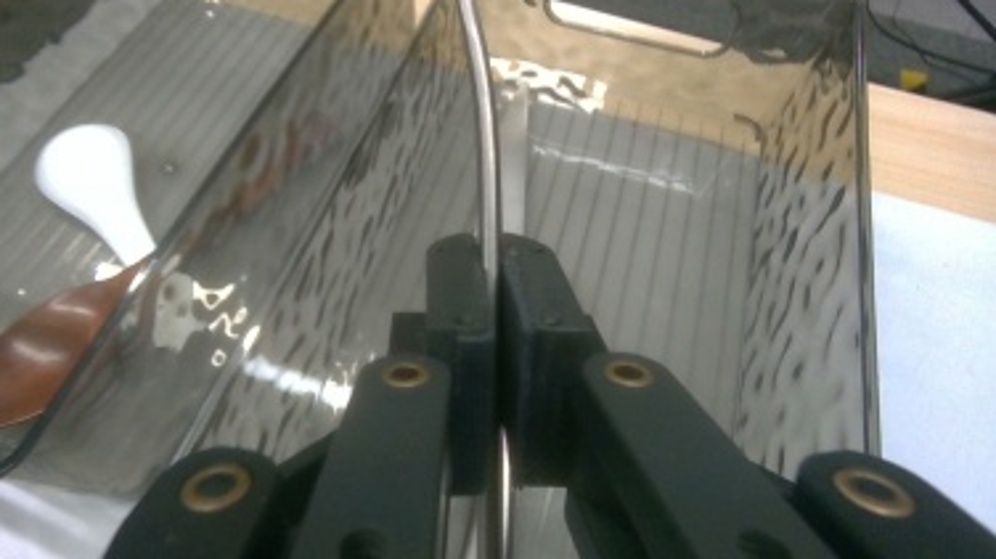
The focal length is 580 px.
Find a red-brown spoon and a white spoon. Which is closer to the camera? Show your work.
Red-brown spoon: at (35, 351), depth ≈ 20.3 cm
White spoon: at (94, 189), depth ≈ 24.6 cm
Comparison: 20.3 < 24.6
Answer: red-brown spoon
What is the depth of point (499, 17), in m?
0.282
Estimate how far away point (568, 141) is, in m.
0.276
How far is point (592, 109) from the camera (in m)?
0.286
